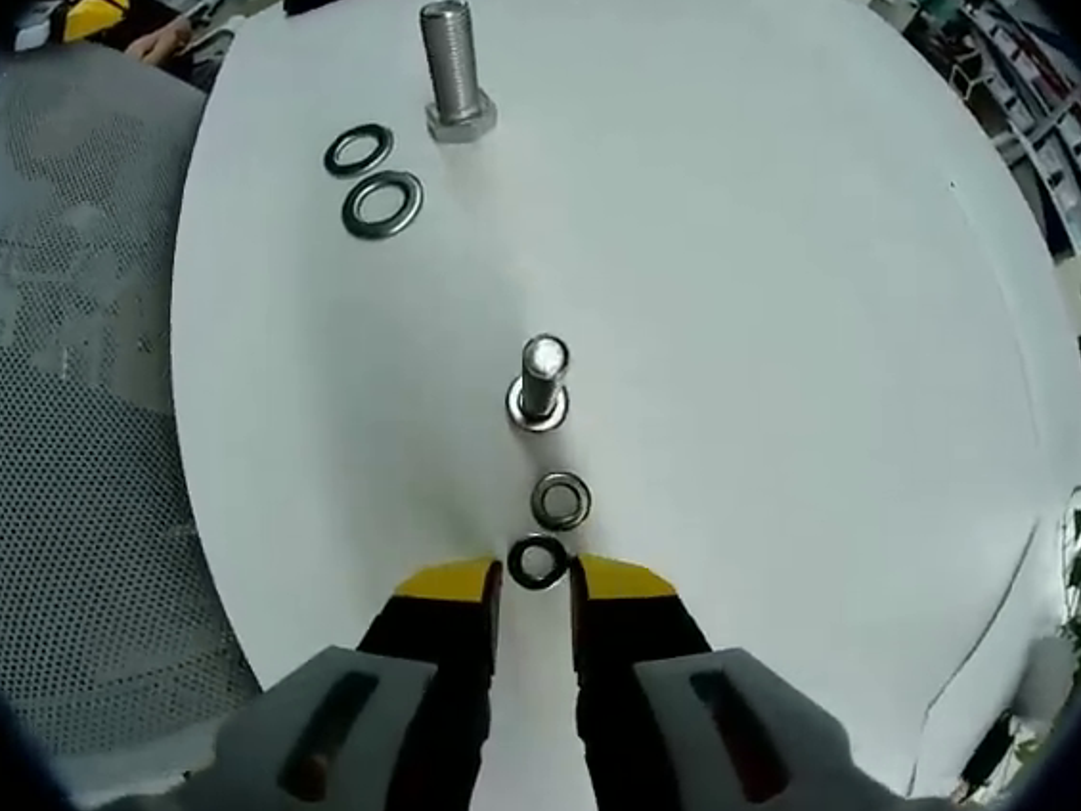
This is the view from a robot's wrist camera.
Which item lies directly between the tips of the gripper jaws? A dark metal ring
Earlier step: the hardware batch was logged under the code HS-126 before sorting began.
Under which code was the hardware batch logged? The hardware batch was logged under the code HS-126.
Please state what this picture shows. The picture shows a two-jaw gripper with yellow sections reaching towards small metal hardware on a white surface.
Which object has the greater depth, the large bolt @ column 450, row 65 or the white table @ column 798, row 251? the white table
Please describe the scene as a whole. Upright bolts and several metal rings are set out on a white surface, with a black, grey and yellow gripper entering from the bottom of the view. A grey perforated surface lies to the left. Part of a person's hand is visible at the upper left, and assorted clutter appears in the background on the right.
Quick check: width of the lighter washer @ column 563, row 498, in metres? 0.020 metres
